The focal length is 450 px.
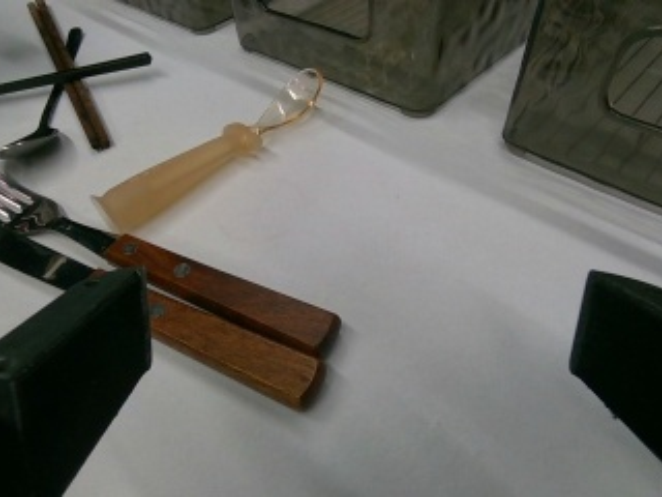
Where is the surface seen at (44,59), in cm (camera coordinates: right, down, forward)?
(-20.6, -13.6, 31.3)

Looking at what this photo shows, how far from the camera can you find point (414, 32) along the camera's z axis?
0.203m

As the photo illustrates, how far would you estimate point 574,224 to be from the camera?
175 mm

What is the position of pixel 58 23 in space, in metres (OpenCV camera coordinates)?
(-0.221, -0.182, 0.354)

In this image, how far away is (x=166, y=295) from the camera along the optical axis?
16.4cm

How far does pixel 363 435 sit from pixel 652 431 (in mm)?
71

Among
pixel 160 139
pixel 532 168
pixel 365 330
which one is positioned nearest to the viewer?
pixel 365 330

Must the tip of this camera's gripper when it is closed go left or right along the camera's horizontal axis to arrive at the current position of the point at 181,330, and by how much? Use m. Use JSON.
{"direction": "left", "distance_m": 0.053}

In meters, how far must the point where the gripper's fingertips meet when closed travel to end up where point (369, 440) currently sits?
0.051

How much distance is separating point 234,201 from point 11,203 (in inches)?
4.10

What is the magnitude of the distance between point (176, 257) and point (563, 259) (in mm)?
141

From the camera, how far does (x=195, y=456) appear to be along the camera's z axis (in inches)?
5.05

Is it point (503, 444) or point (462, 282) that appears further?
point (462, 282)

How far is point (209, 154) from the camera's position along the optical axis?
0.685ft

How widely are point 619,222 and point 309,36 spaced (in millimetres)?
175

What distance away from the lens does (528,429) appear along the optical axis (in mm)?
127

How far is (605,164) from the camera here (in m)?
0.184

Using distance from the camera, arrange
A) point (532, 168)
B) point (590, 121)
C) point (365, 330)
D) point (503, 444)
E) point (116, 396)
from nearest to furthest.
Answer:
1. point (116, 396)
2. point (503, 444)
3. point (365, 330)
4. point (590, 121)
5. point (532, 168)

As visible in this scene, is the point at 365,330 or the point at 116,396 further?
the point at 365,330

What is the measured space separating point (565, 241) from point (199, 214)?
147mm

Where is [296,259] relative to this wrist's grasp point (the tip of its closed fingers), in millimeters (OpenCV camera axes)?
(-18, -2, 61)

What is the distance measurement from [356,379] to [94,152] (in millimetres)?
186

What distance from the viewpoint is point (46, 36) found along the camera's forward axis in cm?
32.9

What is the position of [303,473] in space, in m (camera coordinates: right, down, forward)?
(-0.008, 0.062, 0.124)

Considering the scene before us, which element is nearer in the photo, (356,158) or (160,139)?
(356,158)

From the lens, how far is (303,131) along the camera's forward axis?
0.751 feet

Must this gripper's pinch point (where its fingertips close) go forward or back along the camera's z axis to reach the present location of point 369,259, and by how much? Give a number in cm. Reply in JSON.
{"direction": "forward", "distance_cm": 5.8}
